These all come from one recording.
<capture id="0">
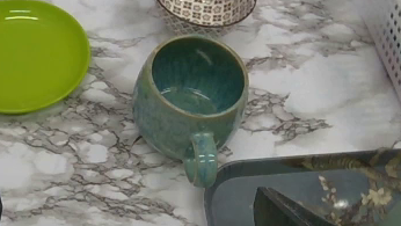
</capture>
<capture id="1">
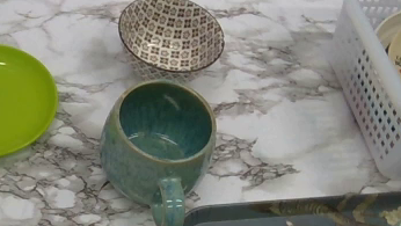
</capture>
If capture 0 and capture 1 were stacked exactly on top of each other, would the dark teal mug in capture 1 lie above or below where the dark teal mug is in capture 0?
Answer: below
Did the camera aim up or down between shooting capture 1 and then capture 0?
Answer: down
